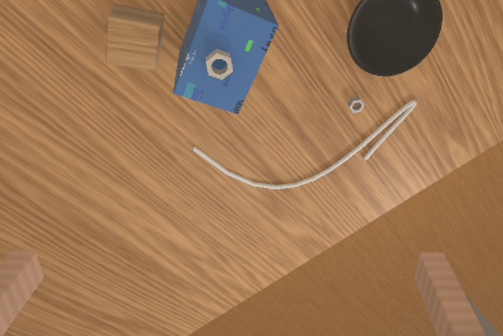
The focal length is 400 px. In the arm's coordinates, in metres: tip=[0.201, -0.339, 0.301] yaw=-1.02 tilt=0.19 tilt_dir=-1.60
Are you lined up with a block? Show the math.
Block: pixel (134, 37)
Where the gripper would land: (213, 5)
Error right in the picture ≈ -0.071 m
Error up in the picture ≈ -0.039 m
Picture right, in the arm's axes = (cos(yaw), sin(yaw)) = (cos(-1.02), sin(-1.02)) = (0.523, -0.852)
Picture up, in the arm's axes = (-sin(yaw), cos(yaw)) = (0.852, 0.523)
Move = error right * picture right + error up * picture up = -0.071 * (0.523, -0.852) + (-0.039) * (0.852, 0.523) = (-0.070, 0.040) m
Goal = tip + move = (0.201, -0.339) + (-0.070, 0.040) = (0.131, -0.299) m
Distance to move = sqrt((-0.070)^2 + 0.040^2) = 0.081 m
Lined up (within 0.02 m)? 0.081 >= 0.02, so no
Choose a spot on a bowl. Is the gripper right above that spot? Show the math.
Bowl: pixel (394, 26)
Where the gripper would land: (213, 5)
Error right in the picture ≈ 0.188 m
Error up in the picture ≈ -0.052 m
Picture right, in the arm's axes = (cos(yaw), sin(yaw)) = (cos(-1.02), sin(-1.02)) = (0.523, -0.852)
Picture up, in the arm's axes = (-sin(yaw), cos(yaw)) = (0.852, 0.523)
Move = error right * picture right + error up * picture up = 0.188 * (0.523, -0.852) + (-0.052) * (0.852, 0.523) = (0.054, -0.187) m
Goal = tip + move = (0.201, -0.339) + (0.054, -0.187) = (0.255, -0.526) m
Distance to move = sqrt(0.054^2 + (-0.187)^2) = 0.195 m
Lined up (within 0.02 m)? 0.195 >= 0.02, so no
